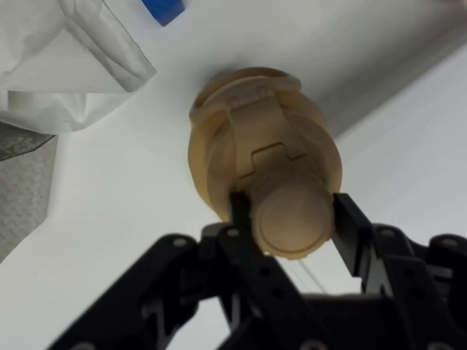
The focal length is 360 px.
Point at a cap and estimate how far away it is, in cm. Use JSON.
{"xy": [293, 228], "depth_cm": 15.1}
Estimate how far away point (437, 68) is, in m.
0.281
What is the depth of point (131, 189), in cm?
41.8
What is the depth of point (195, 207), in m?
0.429
